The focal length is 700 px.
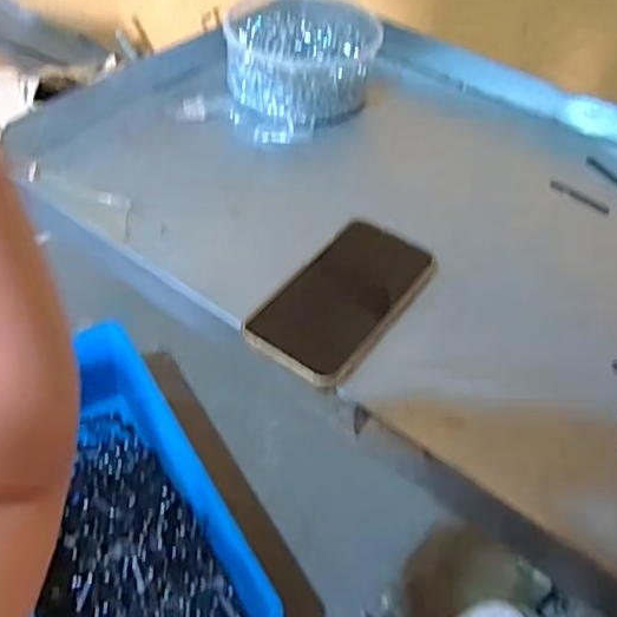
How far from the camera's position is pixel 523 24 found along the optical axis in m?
1.332

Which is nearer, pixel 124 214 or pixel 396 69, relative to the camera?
pixel 124 214

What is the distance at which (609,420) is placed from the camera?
0.444m

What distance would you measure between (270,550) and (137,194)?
0.874 meters

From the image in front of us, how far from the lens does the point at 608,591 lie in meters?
0.389

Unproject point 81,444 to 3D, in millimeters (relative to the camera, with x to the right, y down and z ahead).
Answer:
(-419, 247, 1291)

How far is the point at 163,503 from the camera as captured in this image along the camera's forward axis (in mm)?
1150

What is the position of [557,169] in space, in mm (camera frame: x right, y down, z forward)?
(215, -122, 611)

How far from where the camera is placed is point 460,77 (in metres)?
0.707

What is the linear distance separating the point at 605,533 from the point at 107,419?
1.083 metres

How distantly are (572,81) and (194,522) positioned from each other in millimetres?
1054

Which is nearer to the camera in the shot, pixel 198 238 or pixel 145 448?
pixel 198 238

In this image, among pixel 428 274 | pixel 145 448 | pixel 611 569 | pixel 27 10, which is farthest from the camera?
pixel 27 10

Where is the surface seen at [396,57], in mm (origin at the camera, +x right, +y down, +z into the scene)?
(94, -270, 731)

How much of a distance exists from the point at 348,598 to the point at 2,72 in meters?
1.449

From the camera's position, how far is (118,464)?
1.244 meters

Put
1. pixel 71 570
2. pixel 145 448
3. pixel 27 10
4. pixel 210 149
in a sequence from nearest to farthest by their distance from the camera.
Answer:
pixel 210 149 < pixel 71 570 < pixel 145 448 < pixel 27 10

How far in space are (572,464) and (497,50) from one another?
1168mm

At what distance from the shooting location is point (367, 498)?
1232mm

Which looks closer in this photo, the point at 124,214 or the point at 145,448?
the point at 124,214

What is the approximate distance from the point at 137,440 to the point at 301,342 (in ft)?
3.023

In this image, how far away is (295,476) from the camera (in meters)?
1.273

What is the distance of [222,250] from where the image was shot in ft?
1.678
